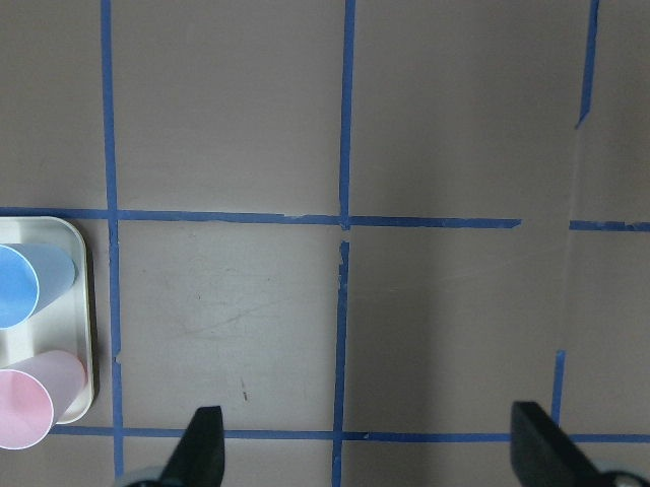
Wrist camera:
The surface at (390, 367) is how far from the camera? About 51.2 cm from the camera.
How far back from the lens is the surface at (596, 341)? The depth is 51.3 cm.
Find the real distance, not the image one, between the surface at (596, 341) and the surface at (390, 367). Roughly 22.7 cm in a straight line.
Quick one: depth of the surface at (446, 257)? I'd say 49.8 cm.
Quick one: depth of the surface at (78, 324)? I'd estimate 49.9 cm.
